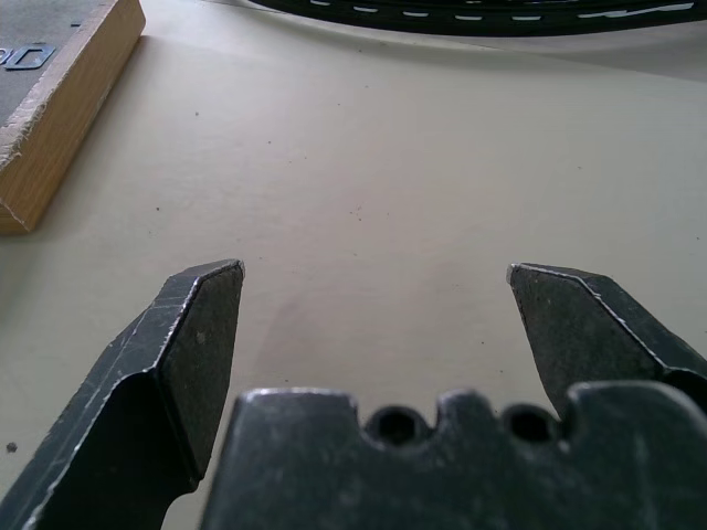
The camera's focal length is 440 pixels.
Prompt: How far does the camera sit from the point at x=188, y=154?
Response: ~175 millimetres.

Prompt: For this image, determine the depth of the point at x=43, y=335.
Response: ~126 millimetres.

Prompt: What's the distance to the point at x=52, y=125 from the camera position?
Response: ~160 millimetres.

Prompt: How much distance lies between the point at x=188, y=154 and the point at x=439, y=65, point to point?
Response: ~125 millimetres.

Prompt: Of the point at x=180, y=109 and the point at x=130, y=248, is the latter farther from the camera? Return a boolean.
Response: False

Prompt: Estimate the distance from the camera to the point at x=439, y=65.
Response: ~209 millimetres.

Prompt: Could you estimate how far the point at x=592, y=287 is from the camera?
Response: ~73 millimetres.

